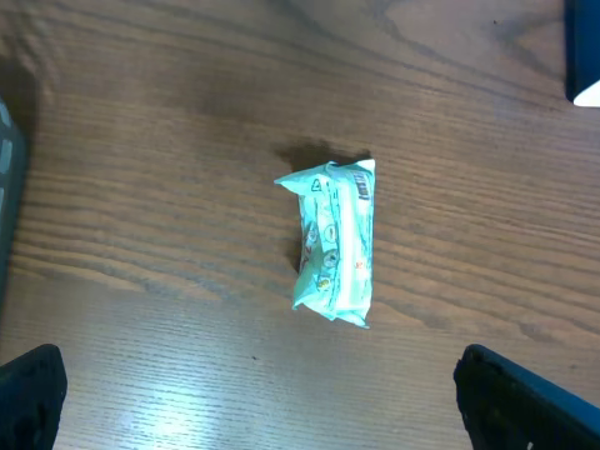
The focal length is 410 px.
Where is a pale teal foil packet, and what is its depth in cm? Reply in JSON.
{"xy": [333, 186], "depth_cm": 28.3}
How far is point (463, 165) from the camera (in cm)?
33.1
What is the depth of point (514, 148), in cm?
33.4
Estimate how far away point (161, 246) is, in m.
0.315
